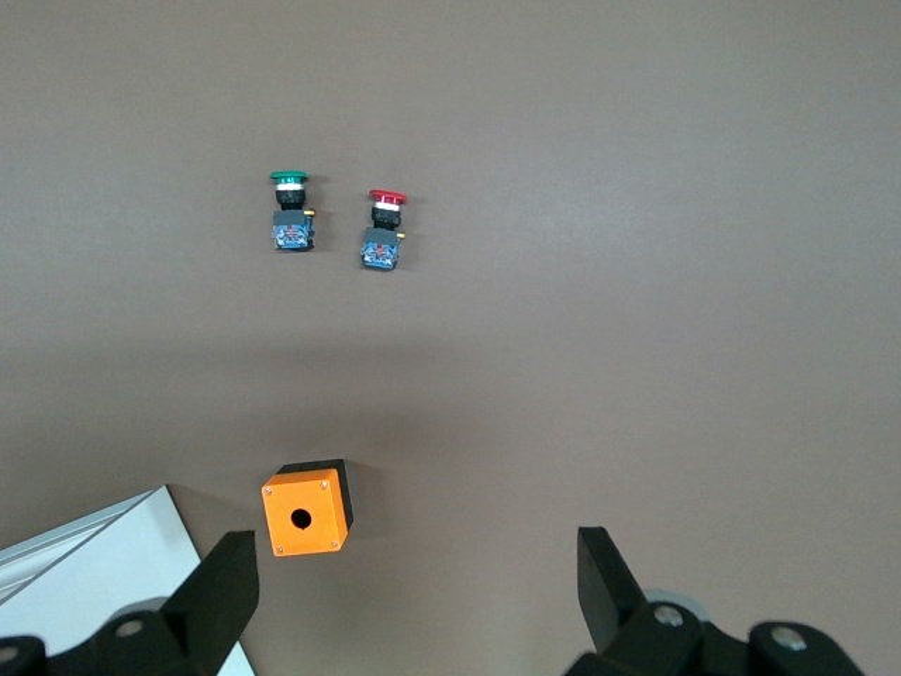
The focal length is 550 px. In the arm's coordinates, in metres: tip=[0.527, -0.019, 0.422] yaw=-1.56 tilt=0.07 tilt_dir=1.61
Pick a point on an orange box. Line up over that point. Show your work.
Orange box: at (304, 499)
Where the gripper would land: (468, 348)
Offset right in the image ≈ -0.167 m
Offset up in the image ≈ -0.148 m
Image right, in the arm's axes = (cos(yaw), sin(yaw)) = (cos(-1.56), sin(-1.56)) = (0.011, -1.000)
Image up, in the arm's axes = (-sin(yaw), cos(yaw)) = (1.000, 0.011)
Move = offset right · image right + offset up · image up = -0.167 · (0.011, -1.000) + (-0.148) · (1.000, 0.011) = (-0.150, 0.165) m
Target = tip + move = (0.527, -0.019) + (-0.150, 0.165) = (0.377, 0.146) m
Distance to move = √((-0.150)² + 0.165²) = 0.223 m
Already lined up (within 0.02 m)? 0.223 ≥ 0.02, so no
